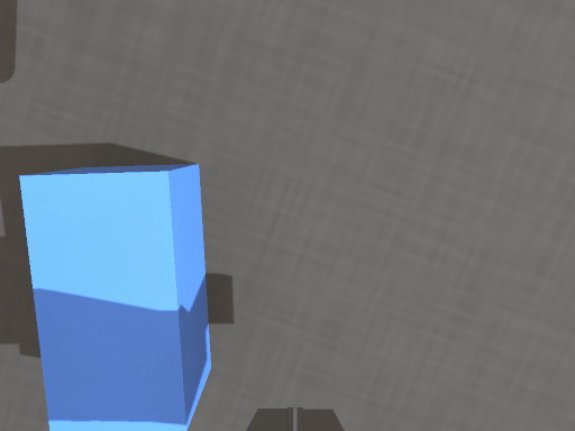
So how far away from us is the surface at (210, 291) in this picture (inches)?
Approx. 5.5 inches.
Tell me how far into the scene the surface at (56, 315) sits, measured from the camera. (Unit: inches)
Approx. 4.3 inches.
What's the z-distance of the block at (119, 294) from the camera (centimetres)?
Approx. 10.8 centimetres.
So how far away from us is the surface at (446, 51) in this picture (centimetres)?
Approx. 12.8 centimetres.
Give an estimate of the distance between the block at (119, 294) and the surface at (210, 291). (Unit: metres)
Approx. 0.036 metres.
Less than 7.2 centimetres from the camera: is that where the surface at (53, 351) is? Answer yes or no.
No.
